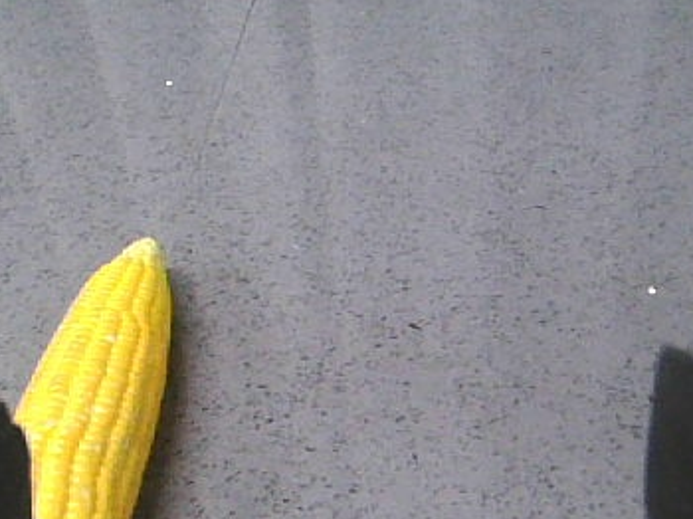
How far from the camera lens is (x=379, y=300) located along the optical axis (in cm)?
44.2

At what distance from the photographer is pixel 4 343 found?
17.12 inches

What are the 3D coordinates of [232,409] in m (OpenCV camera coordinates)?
(-0.046, 0.060, 0.398)

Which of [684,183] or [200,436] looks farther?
[684,183]

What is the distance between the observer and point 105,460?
32.8 cm

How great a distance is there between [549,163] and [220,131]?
188 mm

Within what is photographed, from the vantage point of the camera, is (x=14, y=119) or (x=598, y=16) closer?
(x=14, y=119)

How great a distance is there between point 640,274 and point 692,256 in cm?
2.7

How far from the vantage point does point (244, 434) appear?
38.7 cm

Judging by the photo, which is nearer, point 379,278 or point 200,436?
point 200,436

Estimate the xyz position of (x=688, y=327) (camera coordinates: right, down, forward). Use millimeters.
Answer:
(143, 28, 417)

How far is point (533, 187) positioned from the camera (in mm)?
500

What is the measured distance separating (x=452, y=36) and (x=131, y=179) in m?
0.237

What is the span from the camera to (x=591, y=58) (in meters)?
0.600

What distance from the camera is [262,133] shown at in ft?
1.830

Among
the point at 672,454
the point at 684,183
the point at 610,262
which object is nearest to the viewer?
the point at 672,454

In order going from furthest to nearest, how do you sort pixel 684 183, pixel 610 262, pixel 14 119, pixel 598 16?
pixel 598 16
pixel 14 119
pixel 684 183
pixel 610 262

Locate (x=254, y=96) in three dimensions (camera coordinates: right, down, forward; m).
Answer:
(-0.056, -0.100, 0.590)

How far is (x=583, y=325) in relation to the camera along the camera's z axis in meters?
0.422

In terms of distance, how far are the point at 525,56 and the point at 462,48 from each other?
0.041 metres

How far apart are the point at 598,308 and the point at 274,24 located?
1.110 feet

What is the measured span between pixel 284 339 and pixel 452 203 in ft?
0.406

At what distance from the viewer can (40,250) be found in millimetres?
485
